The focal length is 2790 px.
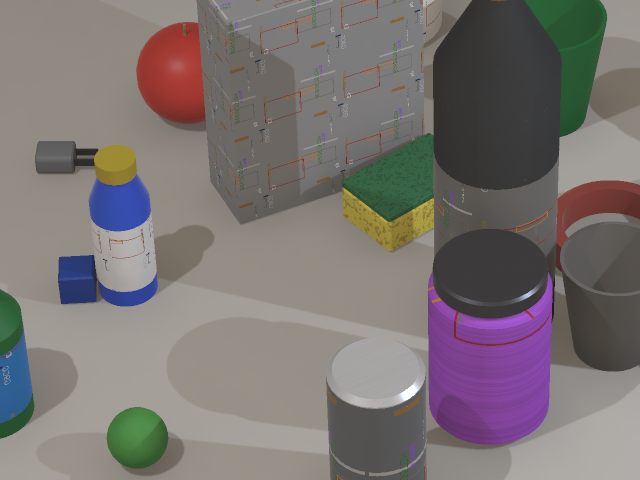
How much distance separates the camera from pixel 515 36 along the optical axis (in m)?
1.864

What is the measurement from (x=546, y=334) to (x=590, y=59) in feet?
1.066

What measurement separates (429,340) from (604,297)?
12.7 cm

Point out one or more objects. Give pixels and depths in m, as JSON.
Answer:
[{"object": "jar", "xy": [489, 336], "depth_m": 1.879}, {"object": "sponge", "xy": [394, 195], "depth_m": 2.104}]

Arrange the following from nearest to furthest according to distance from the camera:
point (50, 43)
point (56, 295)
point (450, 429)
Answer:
1. point (450, 429)
2. point (56, 295)
3. point (50, 43)

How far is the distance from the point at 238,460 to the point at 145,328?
15.4 centimetres

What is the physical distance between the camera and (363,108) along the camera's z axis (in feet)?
6.961

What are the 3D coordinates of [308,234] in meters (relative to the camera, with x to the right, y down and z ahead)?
(-0.009, -0.004, 2.129)

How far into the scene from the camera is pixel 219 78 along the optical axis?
6.791 ft

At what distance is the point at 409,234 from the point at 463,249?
8.22 inches

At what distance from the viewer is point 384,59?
2100mm

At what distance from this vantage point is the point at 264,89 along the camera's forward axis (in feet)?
6.777

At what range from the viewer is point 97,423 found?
1985 millimetres

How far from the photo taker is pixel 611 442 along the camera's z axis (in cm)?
195.4

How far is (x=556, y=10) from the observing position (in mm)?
2208

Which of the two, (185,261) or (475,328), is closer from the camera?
(475,328)

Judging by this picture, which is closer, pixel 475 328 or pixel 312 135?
pixel 475 328

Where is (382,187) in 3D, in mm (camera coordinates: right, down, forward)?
(47, -40, 2111)
